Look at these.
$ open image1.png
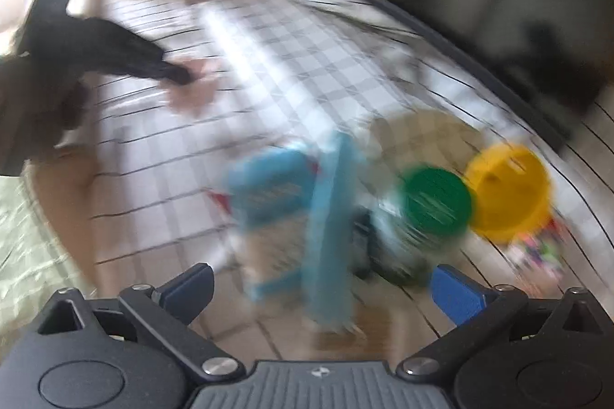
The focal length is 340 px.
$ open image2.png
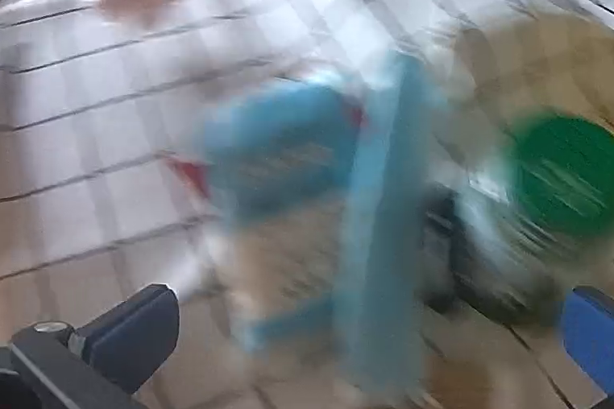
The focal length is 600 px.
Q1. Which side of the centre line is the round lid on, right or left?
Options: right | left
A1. right

